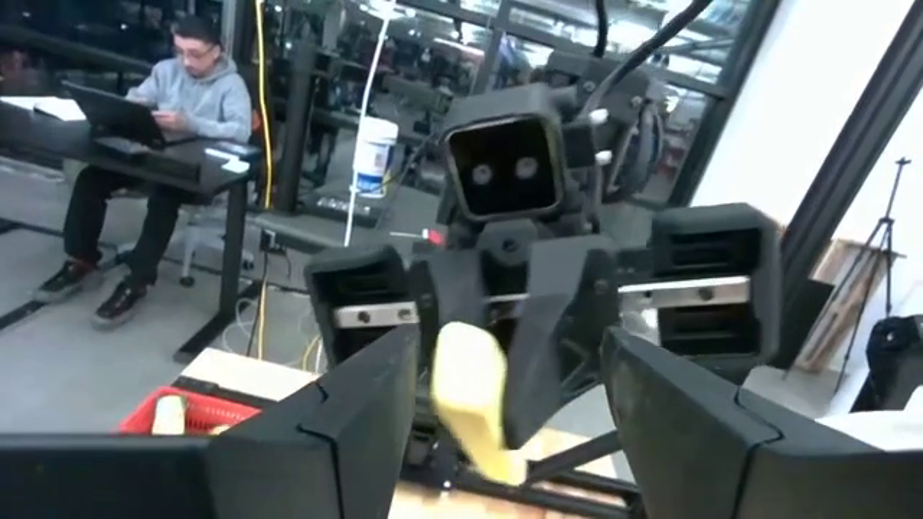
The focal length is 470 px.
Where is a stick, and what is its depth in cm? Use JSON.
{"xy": [469, 397], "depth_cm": 11.6}
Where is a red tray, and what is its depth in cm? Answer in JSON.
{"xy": [189, 411], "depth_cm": 64.0}
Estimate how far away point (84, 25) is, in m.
3.056
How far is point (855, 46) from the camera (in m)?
2.693
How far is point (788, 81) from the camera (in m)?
3.002
